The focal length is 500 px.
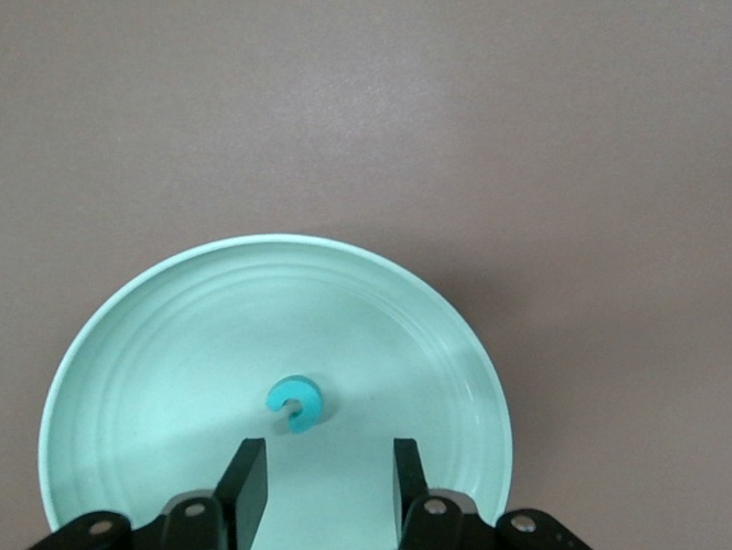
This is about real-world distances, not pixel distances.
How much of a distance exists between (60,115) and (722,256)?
308mm

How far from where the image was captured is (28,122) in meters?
0.207

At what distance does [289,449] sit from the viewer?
0.227 meters

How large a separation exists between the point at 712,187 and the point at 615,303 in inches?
2.77

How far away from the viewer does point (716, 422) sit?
0.816 ft

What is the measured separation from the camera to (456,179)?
0.224 m

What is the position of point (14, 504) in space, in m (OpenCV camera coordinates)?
(-0.165, 0.107, 0.227)

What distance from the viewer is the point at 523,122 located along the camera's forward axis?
0.223 metres

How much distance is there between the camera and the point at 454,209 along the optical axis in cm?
22.5

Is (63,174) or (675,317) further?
(675,317)

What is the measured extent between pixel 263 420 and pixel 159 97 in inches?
5.85

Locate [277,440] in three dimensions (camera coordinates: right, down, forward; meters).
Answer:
(-0.041, 0.076, 0.227)

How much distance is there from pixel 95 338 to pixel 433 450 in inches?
6.12

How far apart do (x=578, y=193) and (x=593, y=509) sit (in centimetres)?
15.9

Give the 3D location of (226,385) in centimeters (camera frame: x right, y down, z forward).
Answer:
(-6.3, 5.0, 22.2)

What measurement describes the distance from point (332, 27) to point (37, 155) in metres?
0.138

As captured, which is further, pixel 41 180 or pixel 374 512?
pixel 374 512

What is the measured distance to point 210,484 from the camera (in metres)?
0.226

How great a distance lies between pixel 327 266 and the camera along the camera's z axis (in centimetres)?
21.0

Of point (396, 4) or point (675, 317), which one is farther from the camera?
point (675, 317)

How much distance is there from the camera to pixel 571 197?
0.229m
